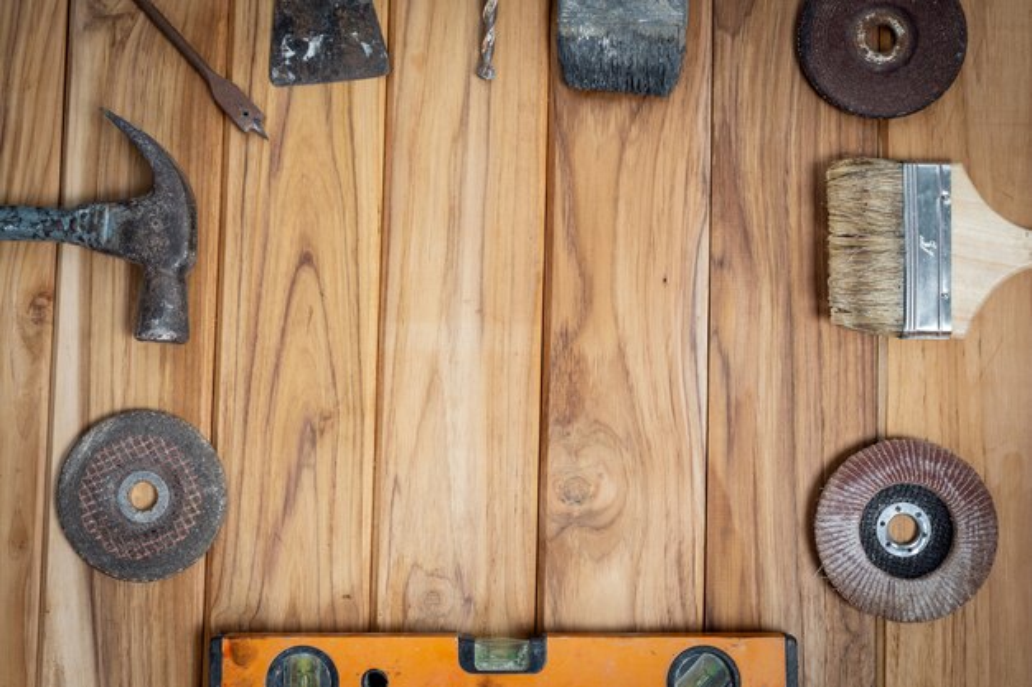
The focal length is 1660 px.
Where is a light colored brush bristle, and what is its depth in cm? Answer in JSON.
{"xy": [866, 244], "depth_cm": 92.9}
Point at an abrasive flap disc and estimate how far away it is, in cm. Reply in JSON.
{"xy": [905, 531], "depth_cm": 95.5}
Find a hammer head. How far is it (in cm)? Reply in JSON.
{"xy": [157, 241], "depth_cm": 92.0}
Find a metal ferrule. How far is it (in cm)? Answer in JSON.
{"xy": [927, 252], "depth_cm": 92.1}
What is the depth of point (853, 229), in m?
0.936
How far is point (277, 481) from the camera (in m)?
0.952
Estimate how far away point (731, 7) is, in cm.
97.5
